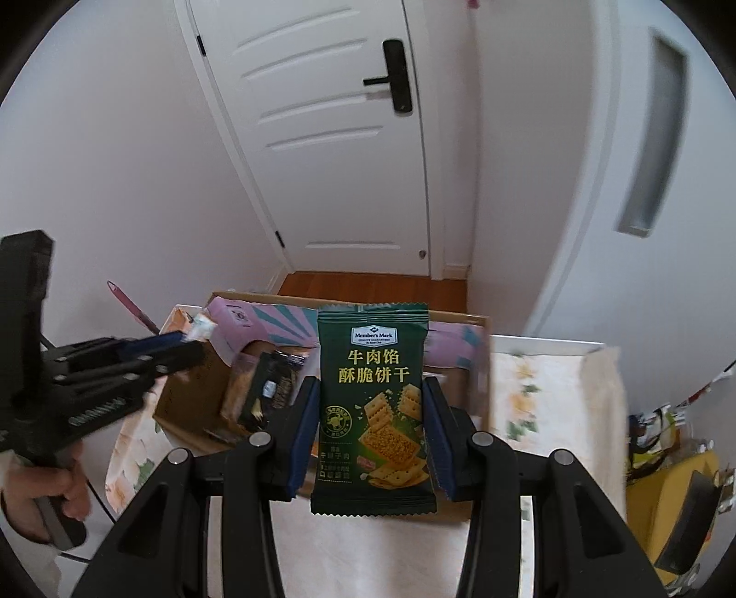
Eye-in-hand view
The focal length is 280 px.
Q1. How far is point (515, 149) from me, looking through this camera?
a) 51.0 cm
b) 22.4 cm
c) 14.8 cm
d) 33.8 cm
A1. d)

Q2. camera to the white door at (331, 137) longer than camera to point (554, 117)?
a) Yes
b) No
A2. a)

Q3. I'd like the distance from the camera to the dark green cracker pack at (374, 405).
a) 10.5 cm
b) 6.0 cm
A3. a)

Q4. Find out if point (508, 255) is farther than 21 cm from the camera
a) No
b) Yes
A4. b)

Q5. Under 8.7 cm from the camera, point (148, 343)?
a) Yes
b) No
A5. b)

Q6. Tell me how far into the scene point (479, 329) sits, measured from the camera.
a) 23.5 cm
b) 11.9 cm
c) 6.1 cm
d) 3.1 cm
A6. a)

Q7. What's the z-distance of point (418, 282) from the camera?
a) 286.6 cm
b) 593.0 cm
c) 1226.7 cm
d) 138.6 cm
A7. d)

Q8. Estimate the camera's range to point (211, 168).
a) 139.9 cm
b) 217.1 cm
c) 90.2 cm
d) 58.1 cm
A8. c)

